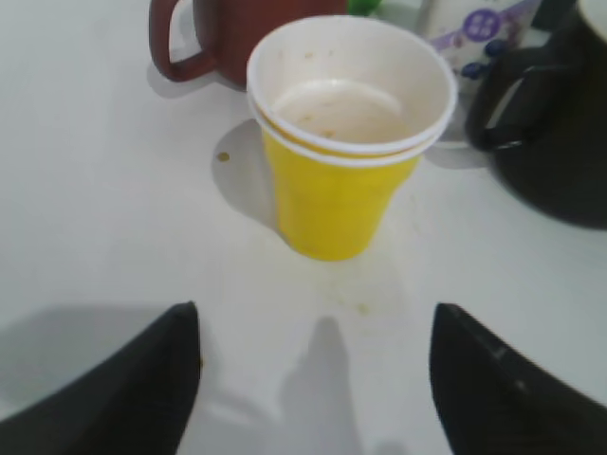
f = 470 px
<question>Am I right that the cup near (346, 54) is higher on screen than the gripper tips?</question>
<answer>Yes.</answer>
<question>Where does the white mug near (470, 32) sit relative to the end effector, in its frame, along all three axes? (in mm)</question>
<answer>Shift 86 mm right, 75 mm up and 171 mm forward.</answer>
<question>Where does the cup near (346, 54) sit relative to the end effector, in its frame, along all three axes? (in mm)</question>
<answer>Shift 14 mm right, 68 mm up and 97 mm forward.</answer>
